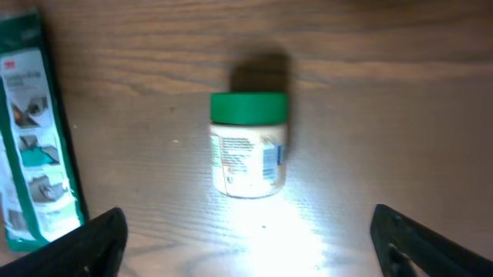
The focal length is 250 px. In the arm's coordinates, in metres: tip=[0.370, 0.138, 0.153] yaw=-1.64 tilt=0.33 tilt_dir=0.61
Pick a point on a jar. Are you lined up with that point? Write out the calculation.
Jar: at (249, 114)
Spot straight below the gripper: (272, 160)
Offset right in the picture ≈ -0.017 m
Offset up in the picture ≈ 0.035 m
Picture right, in the arm's axes = (cos(yaw), sin(yaw)) = (cos(-1.64), sin(-1.64)) = (-0.069, -0.998)
Picture up, in the arm's axes = (-sin(yaw), cos(yaw)) = (0.998, -0.069)
Move = offset right × picture right + offset up × picture up = -0.017 × (-0.069, -0.998) + 0.035 × (0.998, -0.069) = (0.036, 0.015) m
Goal = tip + move = (0.370, 0.138) + (0.036, 0.015) = (0.406, 0.153) m
Length of the move = √(0.036² + 0.015²) = 0.039 m
Lined up (within 0.02 m)? 0.039 ≥ 0.02, so no
